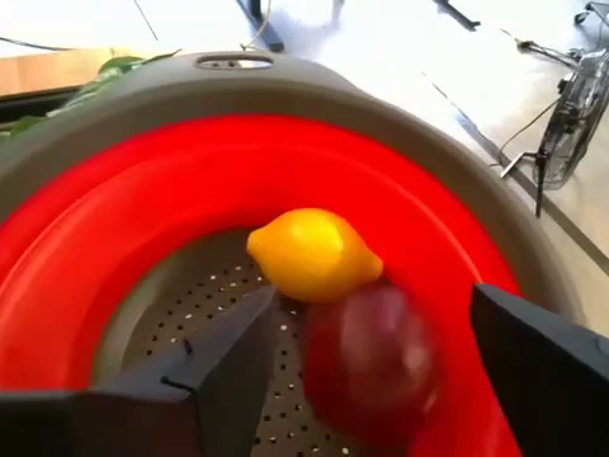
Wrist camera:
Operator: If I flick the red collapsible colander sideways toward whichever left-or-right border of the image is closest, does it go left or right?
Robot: left
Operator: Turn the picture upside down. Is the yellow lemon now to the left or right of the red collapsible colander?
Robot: left
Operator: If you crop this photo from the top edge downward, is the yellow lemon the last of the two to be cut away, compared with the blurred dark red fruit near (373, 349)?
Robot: no
